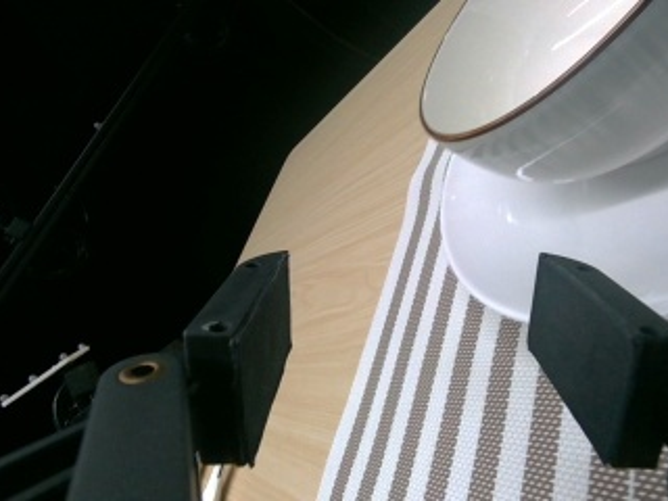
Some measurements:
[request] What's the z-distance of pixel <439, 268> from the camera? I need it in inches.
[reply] 10
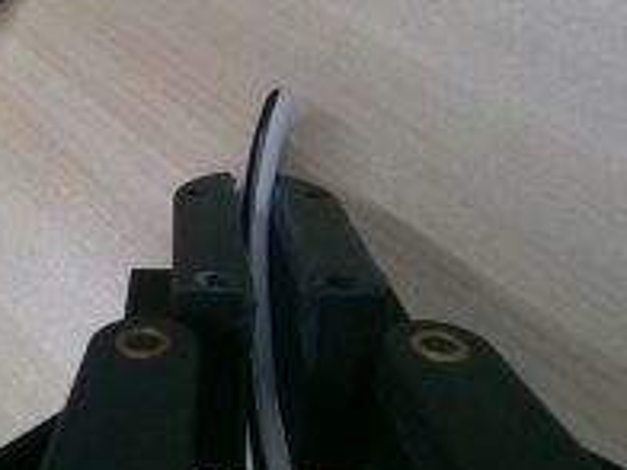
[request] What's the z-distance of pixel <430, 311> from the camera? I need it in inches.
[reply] 4
